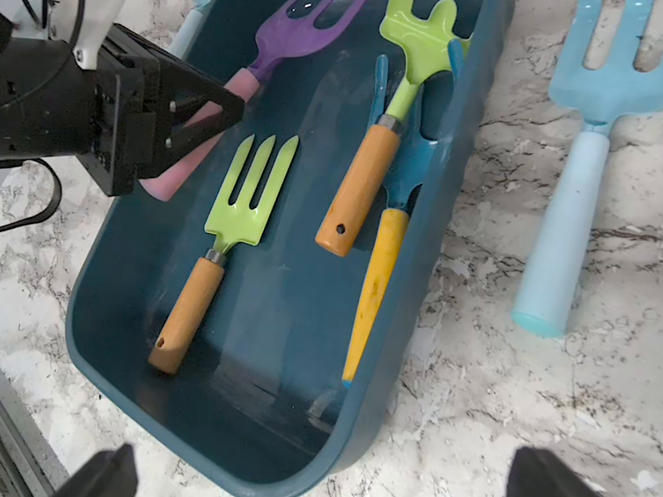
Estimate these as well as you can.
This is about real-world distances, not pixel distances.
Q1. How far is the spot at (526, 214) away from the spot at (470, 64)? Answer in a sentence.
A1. A straight line from the spot at (526, 214) to the spot at (470, 64) would be 3.4 in long.

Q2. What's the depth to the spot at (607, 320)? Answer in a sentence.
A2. The estimated depth of the spot at (607, 320) from the camera is 9.5 in.

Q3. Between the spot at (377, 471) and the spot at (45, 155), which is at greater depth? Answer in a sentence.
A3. Checking the spot at (377, 471) against the spot at (45, 155), the farther from the camera turns out to be the spot at (377, 471).

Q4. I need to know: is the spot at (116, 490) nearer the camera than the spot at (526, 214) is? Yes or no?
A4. yes

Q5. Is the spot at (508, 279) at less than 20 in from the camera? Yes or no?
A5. yes

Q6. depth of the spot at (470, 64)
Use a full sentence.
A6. The camera's distance to the spot at (470, 64) comes out to 9.4 in.

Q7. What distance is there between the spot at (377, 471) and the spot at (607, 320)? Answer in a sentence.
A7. In the real scene, the spot at (377, 471) and the spot at (607, 320) are separated by 5.4 in, point to point.

